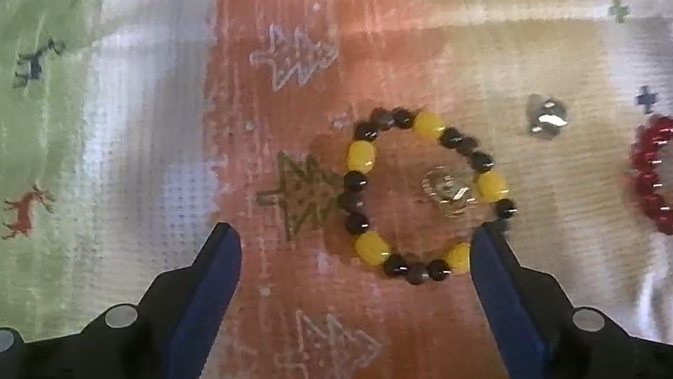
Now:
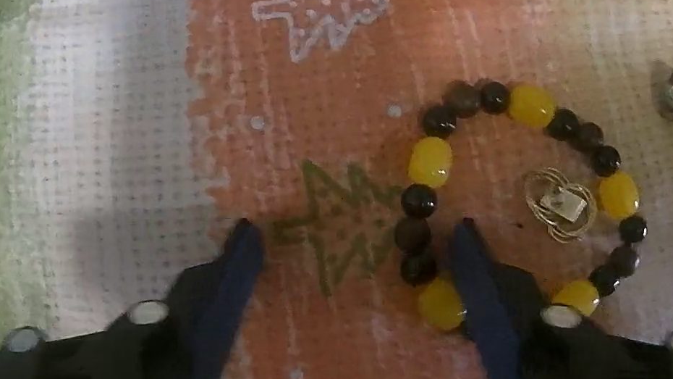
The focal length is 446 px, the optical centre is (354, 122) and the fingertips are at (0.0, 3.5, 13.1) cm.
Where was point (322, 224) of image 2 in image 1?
[288, 194]
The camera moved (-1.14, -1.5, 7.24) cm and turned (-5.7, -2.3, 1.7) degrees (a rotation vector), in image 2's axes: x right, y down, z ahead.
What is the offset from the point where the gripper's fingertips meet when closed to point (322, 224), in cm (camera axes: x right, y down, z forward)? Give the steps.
Same point in image 1: (288, 194)
Lens distortion: small
Without the rotation = (288, 194) rotated by (5.7, 2.3, -1.7) degrees = (308, 150)
Shift in y = 150 - 224 = -74 px
Pixels from centre = 150 - 122 = 28 px
Depth = (focal length * move down - pixels from centre * move ahead) / shift = (446 * (-1.5) - 28 * 7.24) / (-74) = (-669 - 202.72) / (-74) = -871.72 / (-74) = 11.8 cm
Right of the camera = (x - centre x) * depth / focal length = (322 - 354) * 11.8 / 446 = -0.8 cm
Down from the camera = (y - centre y) * depth / focal length = (224 - 122) * 11.8 / 446 = 2.7 cm
From the fingertips = (right, down, depth) - fingertips = (-0.8, 2.7, 11.8) - (0.0, 3.5, 13.1) = (-0.8, -0.8, -1.3) cm
Between the fingers? maybe
